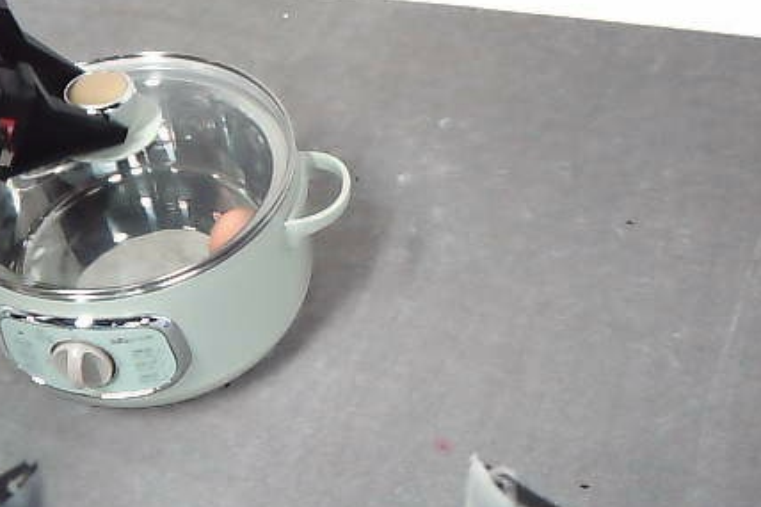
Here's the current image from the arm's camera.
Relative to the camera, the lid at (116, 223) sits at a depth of 64.7 centimetres.
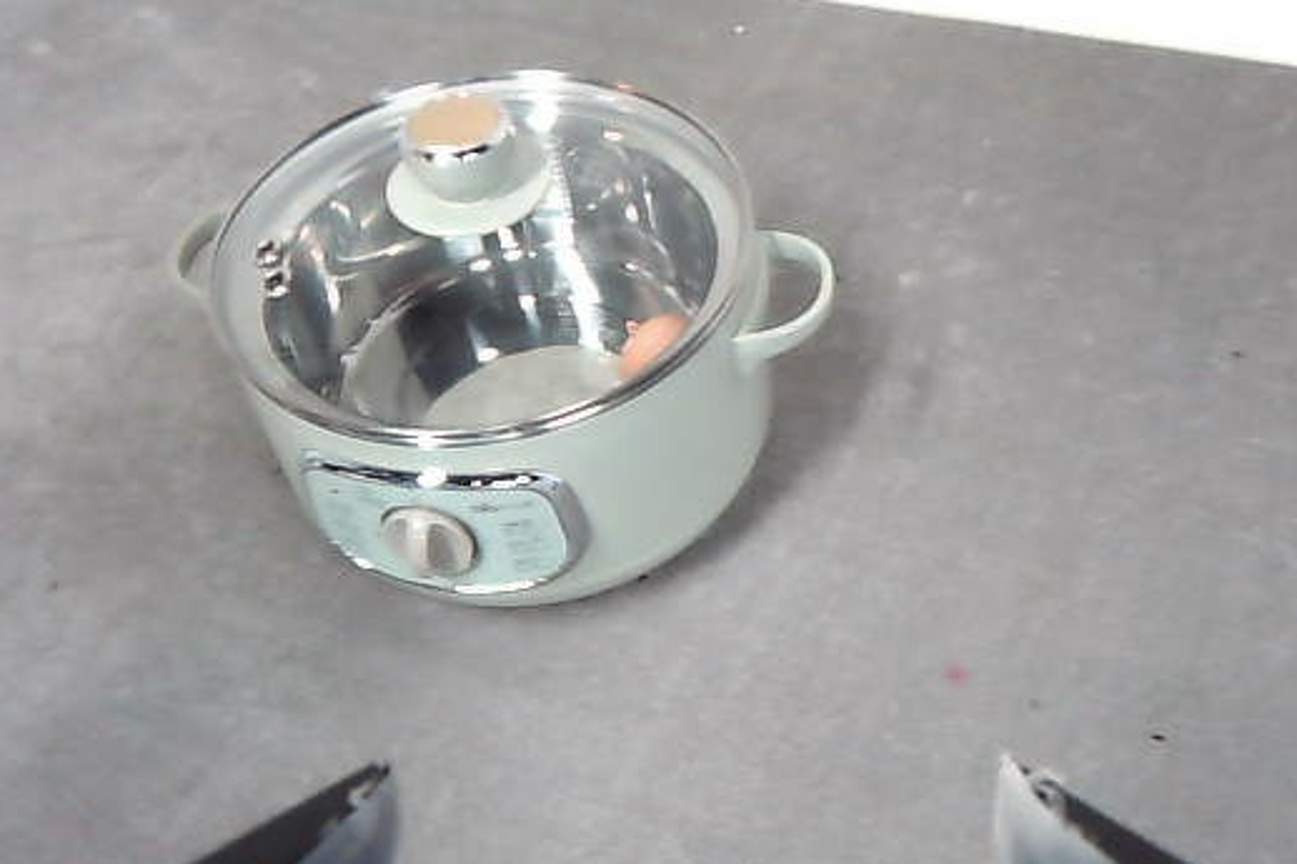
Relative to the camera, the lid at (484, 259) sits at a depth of 58.5 centimetres.
